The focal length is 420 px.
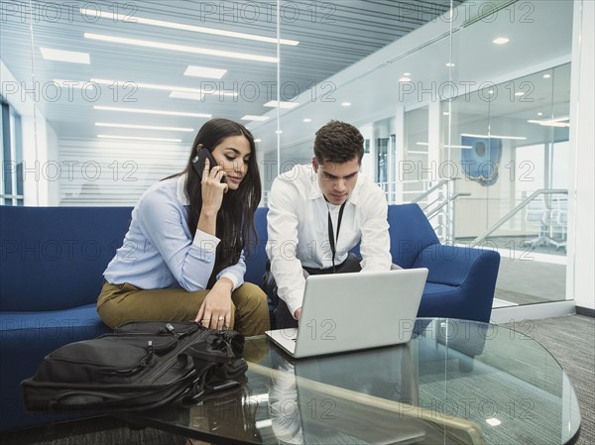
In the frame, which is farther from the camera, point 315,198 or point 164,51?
point 164,51

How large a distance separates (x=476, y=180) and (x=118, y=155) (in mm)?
3790

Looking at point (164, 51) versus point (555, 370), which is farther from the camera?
point (164, 51)

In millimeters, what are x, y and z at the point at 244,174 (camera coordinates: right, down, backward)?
(-235, -211, -1854)

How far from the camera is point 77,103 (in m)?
2.97

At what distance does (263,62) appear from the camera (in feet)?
11.5

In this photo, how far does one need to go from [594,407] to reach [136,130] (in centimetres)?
327

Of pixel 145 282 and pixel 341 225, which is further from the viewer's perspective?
pixel 341 225

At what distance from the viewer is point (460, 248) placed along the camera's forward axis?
2.76 metres

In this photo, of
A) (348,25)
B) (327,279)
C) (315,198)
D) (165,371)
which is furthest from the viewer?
(348,25)

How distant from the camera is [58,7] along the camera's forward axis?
2.90 m

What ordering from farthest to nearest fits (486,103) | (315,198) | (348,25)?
(486,103)
(348,25)
(315,198)

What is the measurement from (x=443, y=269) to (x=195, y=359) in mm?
2129

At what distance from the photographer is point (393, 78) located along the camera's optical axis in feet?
15.9

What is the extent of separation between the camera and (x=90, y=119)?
301 cm

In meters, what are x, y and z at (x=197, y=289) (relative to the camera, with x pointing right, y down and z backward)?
(-0.40, 0.27, -1.69)

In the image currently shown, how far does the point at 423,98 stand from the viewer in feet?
20.3

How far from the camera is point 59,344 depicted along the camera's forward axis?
170 cm

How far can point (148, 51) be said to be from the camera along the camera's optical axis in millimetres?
3121

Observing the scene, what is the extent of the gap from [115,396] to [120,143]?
2600 mm

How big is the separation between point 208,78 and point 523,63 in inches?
160

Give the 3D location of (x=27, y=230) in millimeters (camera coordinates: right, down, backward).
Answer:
(-1430, 42, -2213)

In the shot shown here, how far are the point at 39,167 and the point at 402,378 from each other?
2.79m
